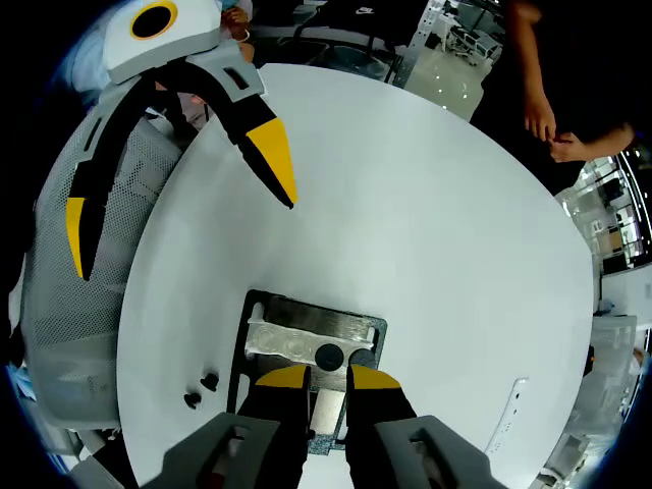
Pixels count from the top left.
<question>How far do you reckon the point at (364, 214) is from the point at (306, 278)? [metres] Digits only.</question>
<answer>0.092</answer>
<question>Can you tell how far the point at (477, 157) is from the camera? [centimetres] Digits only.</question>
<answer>27.6</answer>
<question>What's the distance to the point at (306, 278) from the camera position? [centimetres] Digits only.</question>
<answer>20.6</answer>
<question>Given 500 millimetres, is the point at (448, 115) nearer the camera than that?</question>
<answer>yes</answer>
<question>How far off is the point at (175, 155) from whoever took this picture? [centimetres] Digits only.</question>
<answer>21.5</answer>
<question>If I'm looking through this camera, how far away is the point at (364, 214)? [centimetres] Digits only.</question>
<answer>22.6</answer>
